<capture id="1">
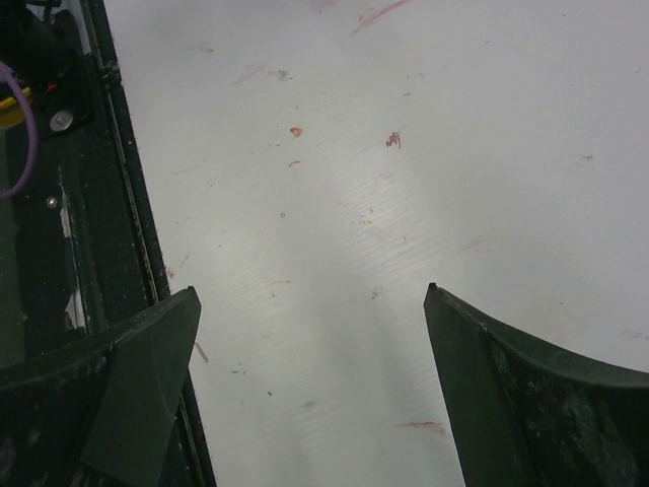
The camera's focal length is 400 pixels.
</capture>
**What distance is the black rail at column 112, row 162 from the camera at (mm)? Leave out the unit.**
415

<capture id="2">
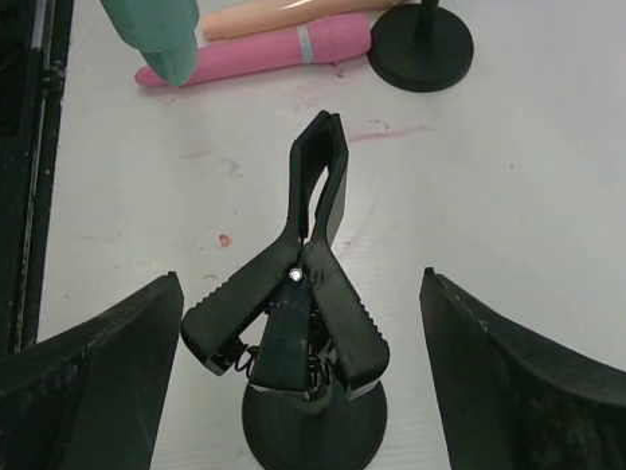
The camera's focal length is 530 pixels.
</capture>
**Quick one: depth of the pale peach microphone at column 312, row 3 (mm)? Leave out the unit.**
535

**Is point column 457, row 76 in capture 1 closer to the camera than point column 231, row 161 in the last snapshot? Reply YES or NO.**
YES

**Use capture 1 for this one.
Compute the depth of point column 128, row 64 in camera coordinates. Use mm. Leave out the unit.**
461

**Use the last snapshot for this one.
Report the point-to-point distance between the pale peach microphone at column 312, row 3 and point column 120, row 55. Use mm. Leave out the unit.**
210

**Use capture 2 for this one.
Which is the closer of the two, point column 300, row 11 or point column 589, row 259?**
point column 589, row 259

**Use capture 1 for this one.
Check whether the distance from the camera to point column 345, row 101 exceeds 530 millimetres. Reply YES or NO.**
NO

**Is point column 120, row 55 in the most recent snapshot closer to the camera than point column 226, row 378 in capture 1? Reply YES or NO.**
NO

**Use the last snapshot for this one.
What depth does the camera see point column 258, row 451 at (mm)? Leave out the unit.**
389

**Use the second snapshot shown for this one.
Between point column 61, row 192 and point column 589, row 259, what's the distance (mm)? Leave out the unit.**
477

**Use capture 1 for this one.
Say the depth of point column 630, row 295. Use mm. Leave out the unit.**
269

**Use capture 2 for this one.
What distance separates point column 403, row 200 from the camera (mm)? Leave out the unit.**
476

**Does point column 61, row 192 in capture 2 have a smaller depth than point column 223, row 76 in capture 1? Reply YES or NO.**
NO

